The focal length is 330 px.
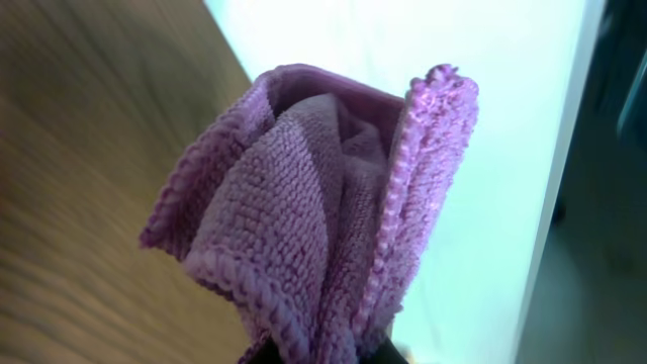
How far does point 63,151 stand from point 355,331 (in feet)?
0.824

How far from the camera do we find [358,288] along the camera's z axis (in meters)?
0.073

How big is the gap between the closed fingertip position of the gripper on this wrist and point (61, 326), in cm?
22.8

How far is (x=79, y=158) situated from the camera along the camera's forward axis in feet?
0.766

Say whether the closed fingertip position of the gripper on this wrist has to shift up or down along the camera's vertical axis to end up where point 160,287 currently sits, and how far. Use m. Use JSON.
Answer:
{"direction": "down", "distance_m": 0.060}

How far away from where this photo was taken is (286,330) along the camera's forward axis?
0.205 feet

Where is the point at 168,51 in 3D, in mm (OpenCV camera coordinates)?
(-146, -123, 303)

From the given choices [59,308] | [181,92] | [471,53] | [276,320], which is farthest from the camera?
[471,53]

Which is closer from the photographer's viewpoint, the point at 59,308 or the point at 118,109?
the point at 59,308

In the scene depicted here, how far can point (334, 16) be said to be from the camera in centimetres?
35.7

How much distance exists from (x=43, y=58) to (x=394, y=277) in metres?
0.267

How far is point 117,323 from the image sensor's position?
256 millimetres

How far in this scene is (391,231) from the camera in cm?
7.4

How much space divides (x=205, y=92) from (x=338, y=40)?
6.27 inches

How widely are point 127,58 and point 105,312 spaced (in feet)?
0.666

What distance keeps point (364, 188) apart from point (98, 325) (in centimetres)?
26.1

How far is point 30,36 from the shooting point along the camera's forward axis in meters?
0.209

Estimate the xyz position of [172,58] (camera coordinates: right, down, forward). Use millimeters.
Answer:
(-145, -118, 308)

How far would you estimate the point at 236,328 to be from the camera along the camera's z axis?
1.259 feet

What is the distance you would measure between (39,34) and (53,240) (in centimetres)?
13.6

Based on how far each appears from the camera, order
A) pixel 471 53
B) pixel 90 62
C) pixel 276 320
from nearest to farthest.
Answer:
1. pixel 276 320
2. pixel 90 62
3. pixel 471 53

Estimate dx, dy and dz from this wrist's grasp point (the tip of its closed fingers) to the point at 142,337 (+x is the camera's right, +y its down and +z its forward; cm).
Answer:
(-15.4, 9.7, 17.9)

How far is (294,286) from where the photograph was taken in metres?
0.067

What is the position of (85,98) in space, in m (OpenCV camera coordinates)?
(-0.176, -0.062, 0.237)

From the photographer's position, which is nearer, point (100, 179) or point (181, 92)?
point (100, 179)

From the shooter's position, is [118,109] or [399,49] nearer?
[118,109]

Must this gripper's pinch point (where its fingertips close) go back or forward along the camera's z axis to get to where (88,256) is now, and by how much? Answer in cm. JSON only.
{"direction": "forward", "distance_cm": 14.3}
